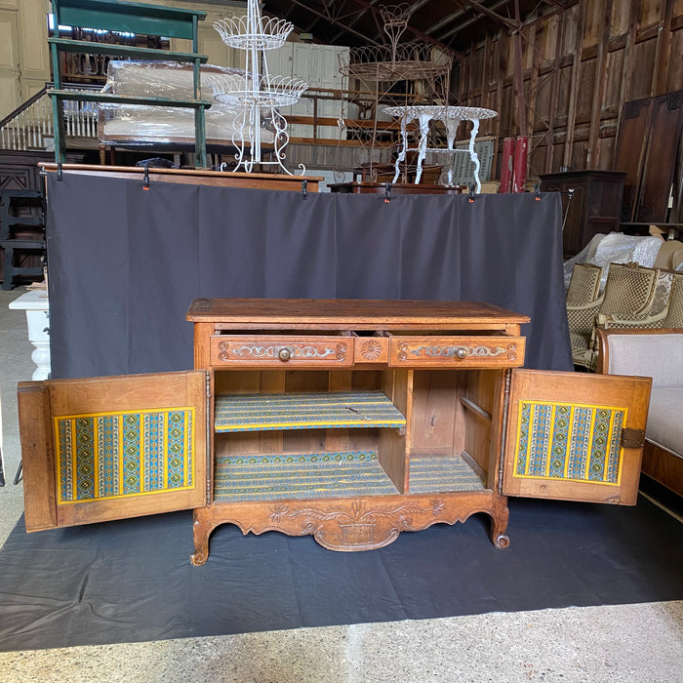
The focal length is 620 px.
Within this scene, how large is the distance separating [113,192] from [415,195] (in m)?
1.34

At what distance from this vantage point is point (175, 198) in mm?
2646

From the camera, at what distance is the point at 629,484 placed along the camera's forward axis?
2.17 metres

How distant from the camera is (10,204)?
9.38 meters

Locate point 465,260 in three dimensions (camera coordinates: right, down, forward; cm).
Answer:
(61, -40, 301)

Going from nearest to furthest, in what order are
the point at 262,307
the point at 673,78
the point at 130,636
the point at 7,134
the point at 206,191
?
1. the point at 130,636
2. the point at 262,307
3. the point at 206,191
4. the point at 673,78
5. the point at 7,134

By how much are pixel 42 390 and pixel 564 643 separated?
66.2 inches

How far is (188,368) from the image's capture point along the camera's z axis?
276 cm

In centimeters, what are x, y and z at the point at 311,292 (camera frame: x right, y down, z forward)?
(-14, -23, 289)

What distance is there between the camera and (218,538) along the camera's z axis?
91.8 inches

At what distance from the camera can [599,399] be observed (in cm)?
214

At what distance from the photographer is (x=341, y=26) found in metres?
11.9

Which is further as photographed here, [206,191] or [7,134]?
[7,134]

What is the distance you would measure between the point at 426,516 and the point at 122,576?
106 centimetres

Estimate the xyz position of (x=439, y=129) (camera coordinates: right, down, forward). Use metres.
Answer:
(1.76, -3.80, 11.09)

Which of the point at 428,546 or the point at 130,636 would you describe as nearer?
the point at 130,636

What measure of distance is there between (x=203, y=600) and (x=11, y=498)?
1180 mm

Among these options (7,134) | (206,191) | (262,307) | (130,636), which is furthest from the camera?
(7,134)

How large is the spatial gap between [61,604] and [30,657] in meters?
0.23

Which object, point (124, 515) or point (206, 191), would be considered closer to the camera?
point (124, 515)

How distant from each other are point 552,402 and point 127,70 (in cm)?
289

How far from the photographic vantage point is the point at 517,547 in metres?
2.32

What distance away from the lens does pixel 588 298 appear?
4.60 meters
